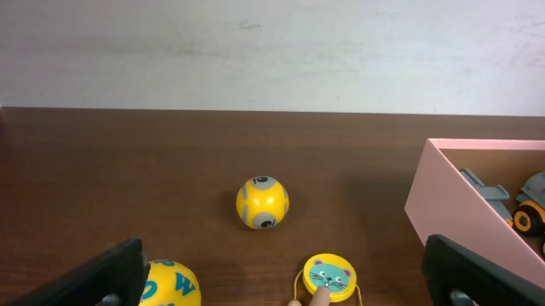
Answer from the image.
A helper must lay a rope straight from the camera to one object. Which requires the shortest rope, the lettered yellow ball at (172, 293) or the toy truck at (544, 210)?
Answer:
the lettered yellow ball
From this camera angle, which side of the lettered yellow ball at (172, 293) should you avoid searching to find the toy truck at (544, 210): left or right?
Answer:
left
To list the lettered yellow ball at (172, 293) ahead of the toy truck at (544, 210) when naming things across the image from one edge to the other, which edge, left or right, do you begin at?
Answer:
left
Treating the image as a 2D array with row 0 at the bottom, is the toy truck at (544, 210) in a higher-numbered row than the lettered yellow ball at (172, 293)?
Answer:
yes
